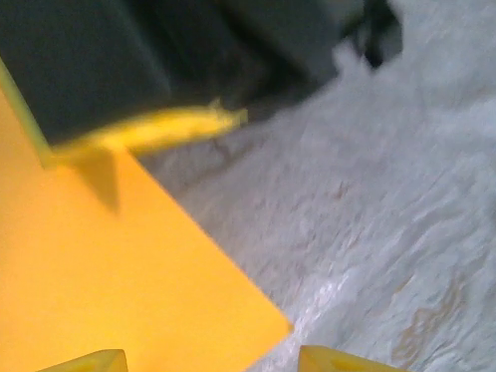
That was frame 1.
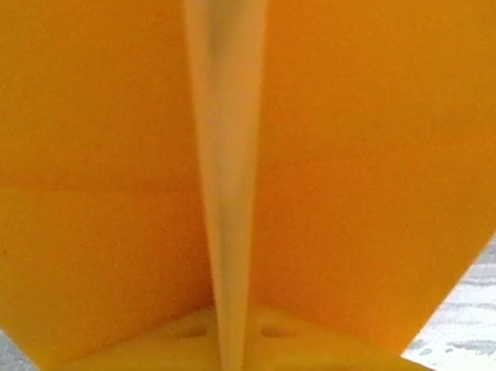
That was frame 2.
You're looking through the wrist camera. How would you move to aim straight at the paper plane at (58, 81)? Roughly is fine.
Left 26 millimetres, then up 45 millimetres.
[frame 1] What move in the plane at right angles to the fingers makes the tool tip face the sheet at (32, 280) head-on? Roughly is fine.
Left 56 millimetres, then up 3 millimetres.
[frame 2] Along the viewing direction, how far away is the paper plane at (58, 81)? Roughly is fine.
Around 79 millimetres.
